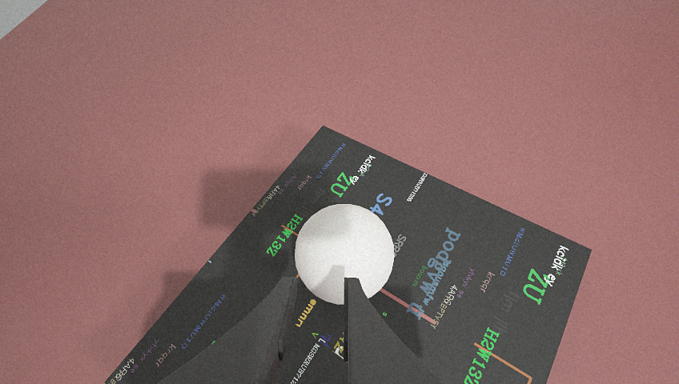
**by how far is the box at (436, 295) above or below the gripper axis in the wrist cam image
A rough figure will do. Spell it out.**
down four centimetres

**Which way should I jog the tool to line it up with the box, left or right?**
right

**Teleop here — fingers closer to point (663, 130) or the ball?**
the ball

